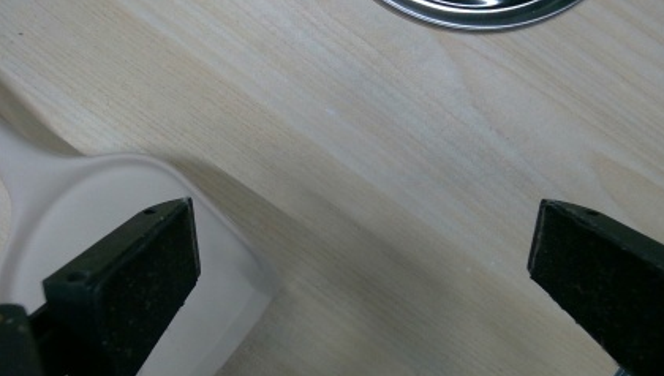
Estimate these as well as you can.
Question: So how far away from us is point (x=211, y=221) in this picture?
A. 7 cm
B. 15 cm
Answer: B. 15 cm

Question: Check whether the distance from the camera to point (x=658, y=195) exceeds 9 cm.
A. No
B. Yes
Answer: B. Yes

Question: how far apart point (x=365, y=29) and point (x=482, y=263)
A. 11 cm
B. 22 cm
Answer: A. 11 cm

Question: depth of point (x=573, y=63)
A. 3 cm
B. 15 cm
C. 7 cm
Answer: B. 15 cm

